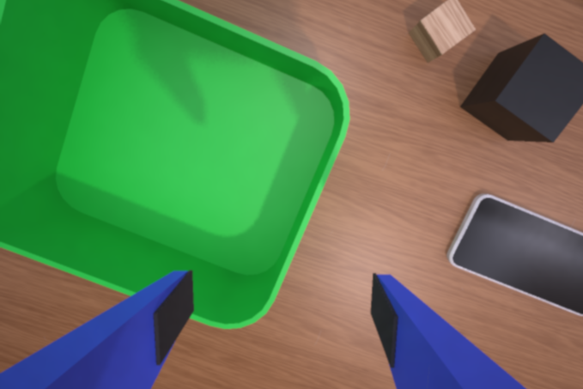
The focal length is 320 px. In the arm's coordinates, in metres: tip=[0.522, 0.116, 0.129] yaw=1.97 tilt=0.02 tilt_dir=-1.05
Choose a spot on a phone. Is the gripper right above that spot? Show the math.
Phone: pixel (533, 255)
Going straight down, the gripper lands at: (296, 208)
Gap right in the picture ≈ 0.205 m
Gap up in the picture ≈ -0.034 m
Picture right, in the arm's axes = (cos(yaw), sin(yaw)) = (cos(1.97), sin(1.97)) = (-0.389, 0.921)
Picture up, in the arm's axes = (-sin(yaw), cos(yaw)) = (-0.921, -0.389)
Move = gap right × picture right + gap up × picture up = 0.205 × (-0.389, 0.921) + (-0.034) × (-0.921, -0.389) = (-0.048, 0.202) m
New position = tip + move = (0.522, 0.116) + (-0.048, 0.202) = (0.474, 0.318) m
Length of the move = √((-0.048)² + 0.202²) = 0.208 m
Lined up (within 0.02 m)? 0.208 ≥ 0.02, so no
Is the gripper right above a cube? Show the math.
Cube: pixel (441, 29)
Going straight down, the gripper lands at: (296, 208)
Gap right in the picture ≈ 0.100 m
Gap up in the picture ≈ 0.138 m
Picture right, in the arm's axes = (cos(yaw), sin(yaw)) = (cos(1.97), sin(1.97)) = (-0.389, 0.921)
Picture up, in the arm's axes = (-sin(yaw), cos(yaw)) = (-0.921, -0.389)
Move = gap right × picture right + gap up × picture up = 0.100 × (-0.389, 0.921) + 0.138 × (-0.921, -0.389) = (-0.166, 0.038) m
New position = tip + move = (0.522, 0.116) + (-0.166, 0.038) = (0.356, 0.154) m
Length of the move = √((-0.166)² + 0.038²) = 0.170 m
Lined up (within 0.02 m)? 0.170 ≥ 0.02, so no
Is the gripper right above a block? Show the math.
Block: pixel (531, 91)
Going straight down, the gripper lands at: (296, 208)
Gap right in the picture ≈ 0.155 m
Gap up in the picture ≈ 0.095 m
Picture right, in the arm's axes = (cos(yaw), sin(yaw)) = (cos(1.97), sin(1.97)) = (-0.389, 0.921)
Picture up, in the arm's axes = (-sin(yaw), cos(yaw)) = (-0.921, -0.389)
Move = gap right × picture right + gap up × picture up = 0.155 × (-0.389, 0.921) + 0.095 × (-0.921, -0.389) = (-0.148, 0.106) m
New position = tip + move = (0.522, 0.116) + (-0.148, 0.106) = (0.374, 0.222) m
Length of the move = √((-0.148)² + 0.106²) = 0.182 m
Lined up (within 0.02 m)? 0.182 ≥ 0.02, so no
